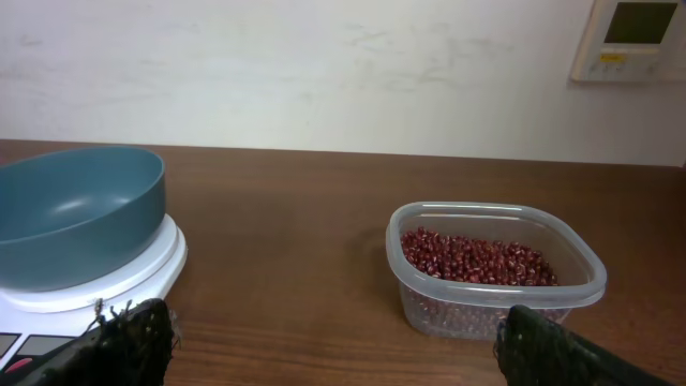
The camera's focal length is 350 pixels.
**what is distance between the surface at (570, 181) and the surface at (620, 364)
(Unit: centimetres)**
58 centimetres.

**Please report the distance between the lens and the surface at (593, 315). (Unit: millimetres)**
313 millimetres.

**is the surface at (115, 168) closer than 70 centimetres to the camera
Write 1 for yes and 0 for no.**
1

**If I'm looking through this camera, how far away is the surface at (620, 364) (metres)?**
0.06 metres.

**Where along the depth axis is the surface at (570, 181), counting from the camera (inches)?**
21 inches.

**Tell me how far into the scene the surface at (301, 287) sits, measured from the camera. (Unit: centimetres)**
34 centimetres.

